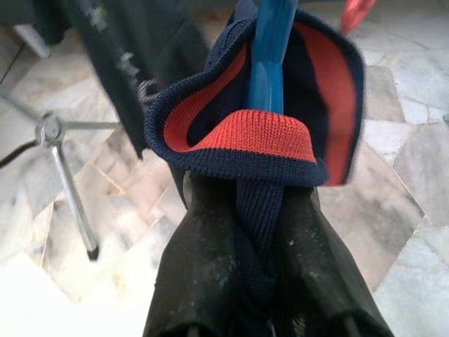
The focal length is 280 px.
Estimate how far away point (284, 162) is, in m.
0.06
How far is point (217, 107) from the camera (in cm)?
9.2
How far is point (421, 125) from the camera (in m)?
0.89
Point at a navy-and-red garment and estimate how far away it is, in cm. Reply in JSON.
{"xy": [195, 108], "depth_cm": 8.5}
